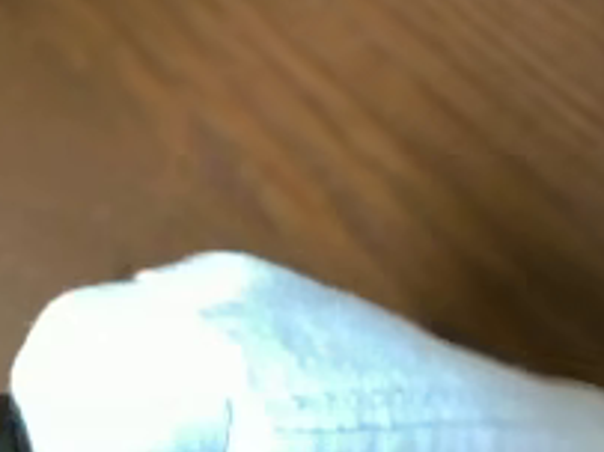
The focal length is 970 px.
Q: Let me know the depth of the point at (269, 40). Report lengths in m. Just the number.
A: 0.29
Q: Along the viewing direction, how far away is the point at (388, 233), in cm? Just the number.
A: 28
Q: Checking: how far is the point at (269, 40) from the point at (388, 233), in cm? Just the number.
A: 7
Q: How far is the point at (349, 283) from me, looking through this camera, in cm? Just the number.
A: 28
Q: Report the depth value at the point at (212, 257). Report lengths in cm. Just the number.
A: 18
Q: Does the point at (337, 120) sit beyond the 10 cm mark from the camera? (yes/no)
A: yes
